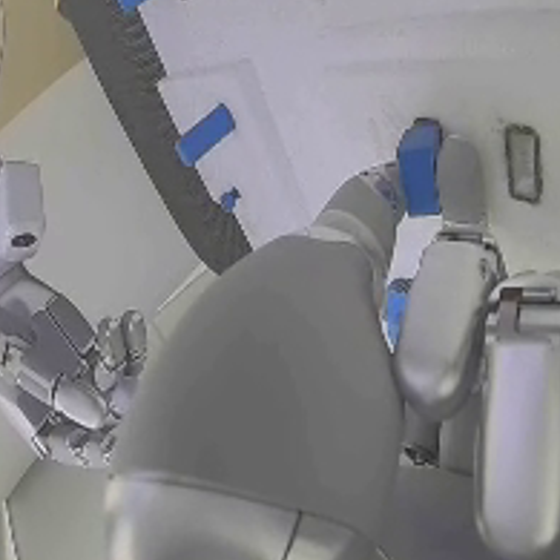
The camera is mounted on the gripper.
Prompt: in the picture how much farther away the spot at [110, 280] is than the spot at [84, 101]
Response: approx. 0.3 m

Prompt: what's the gap in depth from the spot at [325, 76] to the spot at [101, 219]
Response: approx. 1.4 m

Prompt: Now find how far the spot at [325, 76] is from the spot at [110, 280].
Response: approx. 1.7 m

Prompt: please estimate depth for the small blue peg near [423, 168]
Response: approx. 0.1 m

Prompt: Estimate how far from the lens the spot at [78, 291] is.
Response: approx. 1.6 m

Prompt: How far away does the spot at [130, 179] sit from the point where this was shot?
Response: approx. 1.6 m

Prompt: The spot at [219, 61] — depth?
Response: approx. 0.2 m

